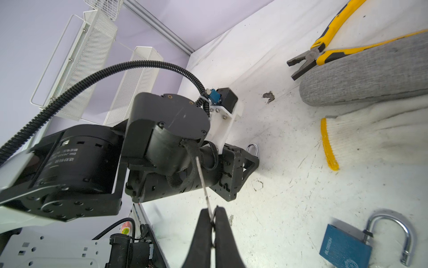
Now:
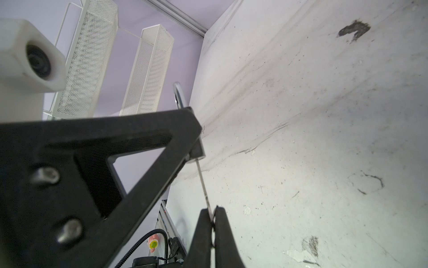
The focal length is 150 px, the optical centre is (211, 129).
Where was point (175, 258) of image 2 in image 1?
[145, 240]
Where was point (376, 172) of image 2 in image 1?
[261, 180]
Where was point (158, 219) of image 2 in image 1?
[131, 210]
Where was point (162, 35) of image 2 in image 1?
[153, 56]
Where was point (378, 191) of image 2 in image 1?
[260, 189]
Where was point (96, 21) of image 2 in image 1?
[98, 39]
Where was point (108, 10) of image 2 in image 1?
[109, 30]
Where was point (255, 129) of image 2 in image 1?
hidden
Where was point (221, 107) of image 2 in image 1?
hidden
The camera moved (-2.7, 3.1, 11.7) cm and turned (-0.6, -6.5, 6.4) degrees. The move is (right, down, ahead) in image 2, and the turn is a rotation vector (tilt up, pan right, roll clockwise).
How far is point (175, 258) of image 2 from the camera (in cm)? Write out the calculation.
Same point in image 1: (145, 240)
Lens distortion: small, but non-square pixels can throw off triangulation
Estimated depth ≈ 40.2 cm
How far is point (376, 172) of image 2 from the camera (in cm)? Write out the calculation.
Same point in image 1: (261, 180)
Lens distortion: small
Without the rotation = (261, 180) rotated by (0.6, 6.5, -6.4) degrees = (286, 174)
Parallax in x = 286 - 376 = -90 px
Pixels from centre = 286 - 211 = 75 px
Depth = (focal length · move right - pixels from centre · move ahead) / parallax = (150 · (-2.7) - 75 · 11.7) / (-90) = (-405 - 877.5) / (-90) = -1282.5 / (-90) = 14.2 cm
